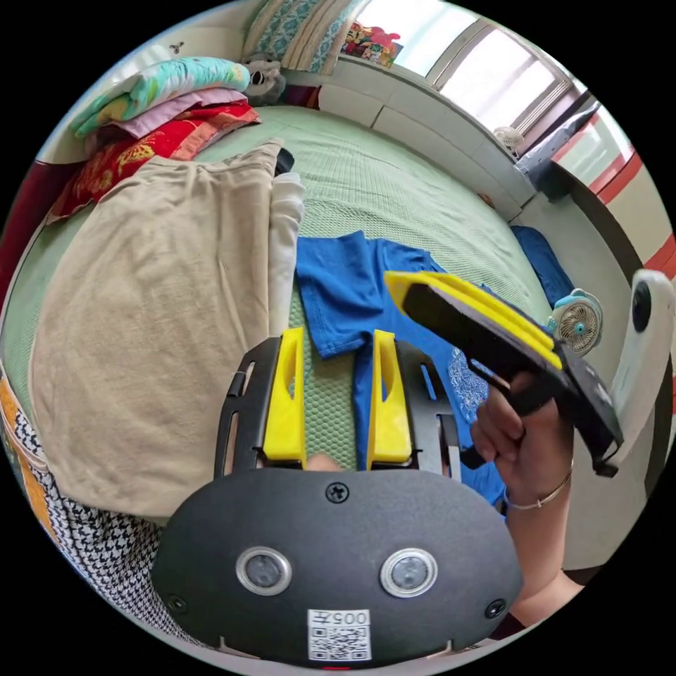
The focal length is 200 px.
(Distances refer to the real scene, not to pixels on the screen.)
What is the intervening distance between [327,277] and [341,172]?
420mm

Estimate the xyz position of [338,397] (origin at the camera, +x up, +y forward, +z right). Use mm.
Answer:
(-71, 248, -3)

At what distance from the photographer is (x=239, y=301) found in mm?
160

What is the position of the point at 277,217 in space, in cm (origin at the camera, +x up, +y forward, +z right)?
(12.4, 16.8, -6.3)

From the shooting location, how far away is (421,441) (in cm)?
6.6

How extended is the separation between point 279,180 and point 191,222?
107 millimetres

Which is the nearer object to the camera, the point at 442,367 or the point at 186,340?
the point at 186,340

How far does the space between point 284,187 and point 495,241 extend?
1088 mm

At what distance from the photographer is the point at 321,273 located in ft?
0.883

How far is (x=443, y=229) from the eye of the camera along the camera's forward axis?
1.668ft

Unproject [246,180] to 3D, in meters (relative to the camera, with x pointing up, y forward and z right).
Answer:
(0.173, 0.155, -0.101)

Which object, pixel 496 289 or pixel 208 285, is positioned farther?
pixel 496 289

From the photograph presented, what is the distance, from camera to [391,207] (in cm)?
43.3

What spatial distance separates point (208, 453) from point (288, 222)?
0.763ft

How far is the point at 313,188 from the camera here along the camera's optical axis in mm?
362

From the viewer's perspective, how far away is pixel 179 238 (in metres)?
0.143

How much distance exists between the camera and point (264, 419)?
0.236 feet

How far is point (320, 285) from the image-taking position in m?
0.263

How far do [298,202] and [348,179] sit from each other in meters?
0.394

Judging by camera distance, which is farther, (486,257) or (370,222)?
(486,257)

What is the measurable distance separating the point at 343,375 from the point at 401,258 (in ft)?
0.856

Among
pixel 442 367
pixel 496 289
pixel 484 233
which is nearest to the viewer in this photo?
pixel 442 367

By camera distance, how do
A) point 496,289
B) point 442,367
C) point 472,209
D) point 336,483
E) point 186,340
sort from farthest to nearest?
1. point 472,209
2. point 496,289
3. point 442,367
4. point 186,340
5. point 336,483
